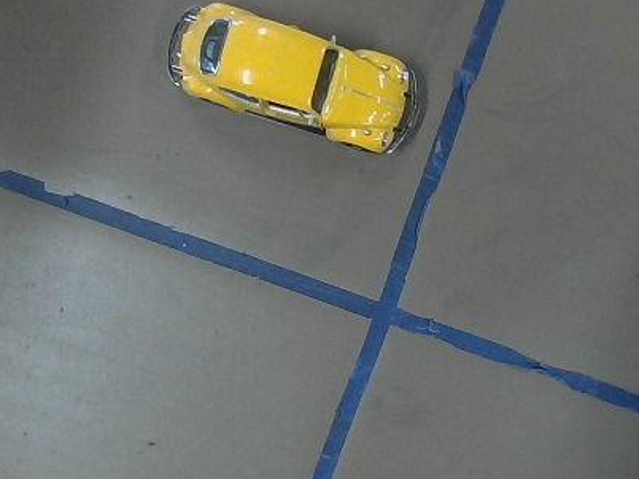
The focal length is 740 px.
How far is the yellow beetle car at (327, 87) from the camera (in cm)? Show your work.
True size ~ 13.5 cm
Edges: (170, 38), (418, 115)
Apparent size = sqrt((418 - 170)**2 + (115 - 38)**2) = 260 px
Depth = focal length * true size / apparent size = 740 * 13.5 / 260 = 38.4 cm
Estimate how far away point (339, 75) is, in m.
0.361
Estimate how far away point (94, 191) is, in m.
0.389
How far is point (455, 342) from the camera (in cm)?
40.3
